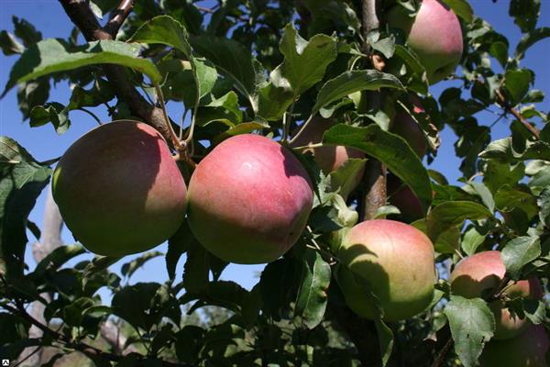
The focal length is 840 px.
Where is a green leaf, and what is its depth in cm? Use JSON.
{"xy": [386, 154], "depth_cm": 56.5}
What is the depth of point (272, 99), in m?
0.589
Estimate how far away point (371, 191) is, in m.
0.764
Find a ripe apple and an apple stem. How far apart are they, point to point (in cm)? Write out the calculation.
Ripe apple: pixel (120, 189), depth ~ 51.8 cm
Apple stem: pixel (167, 118), depth ~ 55.5 cm
Gap across the image ~ 5.2 cm
Depth gap = 55.5 - 51.8 = 3.7 cm
Distance = sqrt(gap across the image**2 + depth gap**2) = sqrt(5.2**2 + 3.7**2) = 6.4 cm
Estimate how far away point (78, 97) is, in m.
0.594
